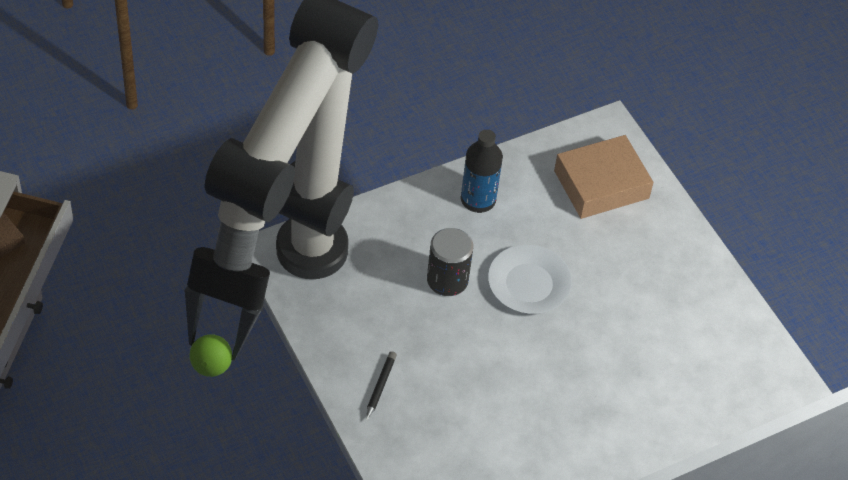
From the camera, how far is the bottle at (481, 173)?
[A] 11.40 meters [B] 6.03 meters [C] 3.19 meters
C

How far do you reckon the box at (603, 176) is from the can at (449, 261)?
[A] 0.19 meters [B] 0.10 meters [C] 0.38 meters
C

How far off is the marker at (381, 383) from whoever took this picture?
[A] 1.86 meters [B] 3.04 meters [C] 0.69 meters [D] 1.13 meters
B

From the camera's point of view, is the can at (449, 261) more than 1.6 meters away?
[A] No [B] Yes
B

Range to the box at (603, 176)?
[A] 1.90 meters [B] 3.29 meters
B

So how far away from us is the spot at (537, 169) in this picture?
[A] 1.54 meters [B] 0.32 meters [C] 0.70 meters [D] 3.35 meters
D

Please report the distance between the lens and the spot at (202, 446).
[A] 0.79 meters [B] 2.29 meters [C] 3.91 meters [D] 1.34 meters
C

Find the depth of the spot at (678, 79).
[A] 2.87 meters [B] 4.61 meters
B

